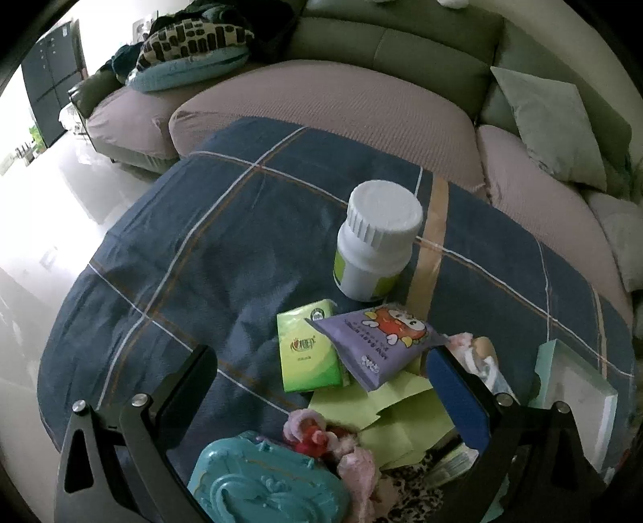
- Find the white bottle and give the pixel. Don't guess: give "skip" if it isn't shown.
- (x=374, y=246)
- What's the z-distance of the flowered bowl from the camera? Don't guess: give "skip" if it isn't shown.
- skip
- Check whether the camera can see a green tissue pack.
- yep
